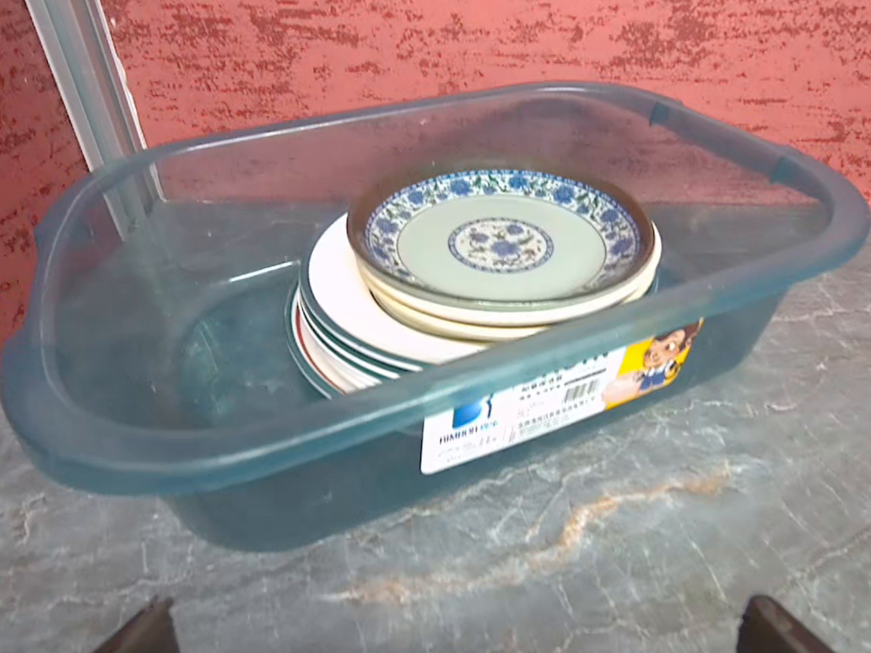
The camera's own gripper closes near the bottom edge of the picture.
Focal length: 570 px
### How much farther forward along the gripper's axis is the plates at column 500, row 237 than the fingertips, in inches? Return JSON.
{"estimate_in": 8.7}

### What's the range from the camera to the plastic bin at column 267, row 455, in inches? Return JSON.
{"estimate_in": 6.0}

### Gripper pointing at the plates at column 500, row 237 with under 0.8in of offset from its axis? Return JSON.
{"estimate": false}

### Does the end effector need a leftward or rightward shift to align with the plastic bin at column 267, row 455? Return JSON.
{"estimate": "left"}

